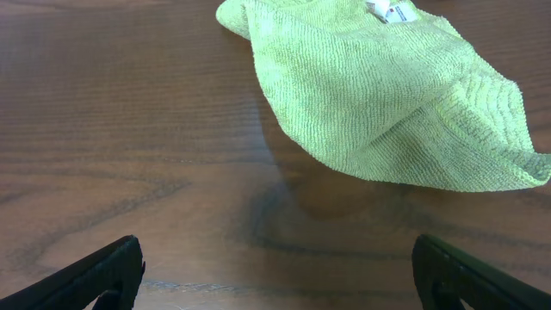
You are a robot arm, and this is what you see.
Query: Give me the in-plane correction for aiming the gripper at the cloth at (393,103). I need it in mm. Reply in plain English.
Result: Lining up the fingers on the cloth means moving them 66 mm to the right and 33 mm up.
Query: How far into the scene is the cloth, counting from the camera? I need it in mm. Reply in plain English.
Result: By my estimate, the cloth is 153 mm from the camera.
